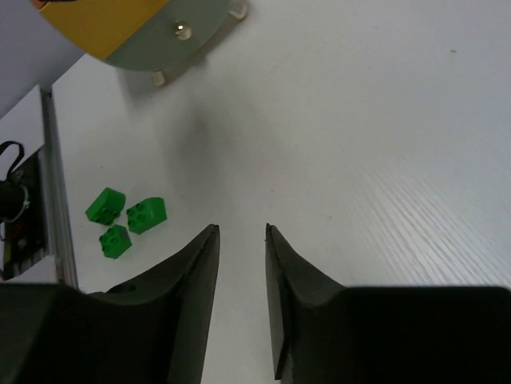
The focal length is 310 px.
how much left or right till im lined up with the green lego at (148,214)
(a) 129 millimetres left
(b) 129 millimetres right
(a)
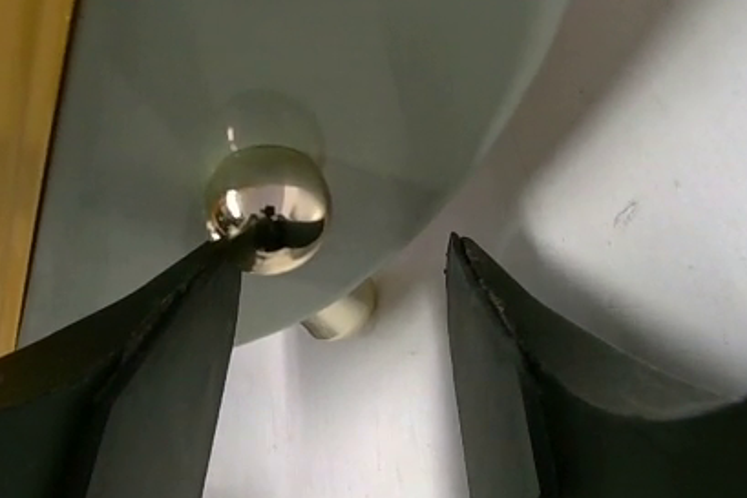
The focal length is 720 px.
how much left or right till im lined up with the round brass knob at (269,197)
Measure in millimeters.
11 millimetres left
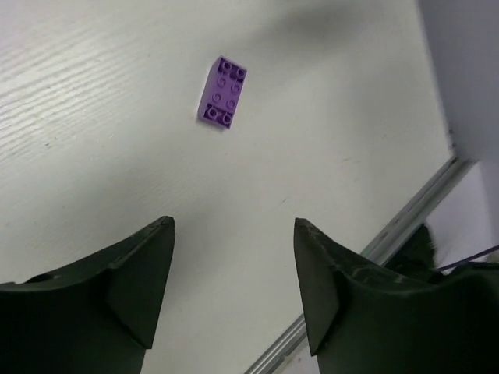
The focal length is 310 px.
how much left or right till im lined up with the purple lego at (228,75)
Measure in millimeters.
12 millimetres left
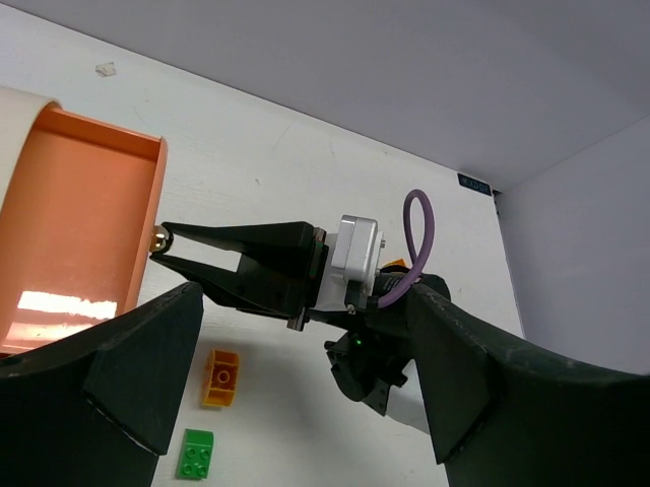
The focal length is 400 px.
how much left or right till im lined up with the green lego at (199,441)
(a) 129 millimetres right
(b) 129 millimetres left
(b)
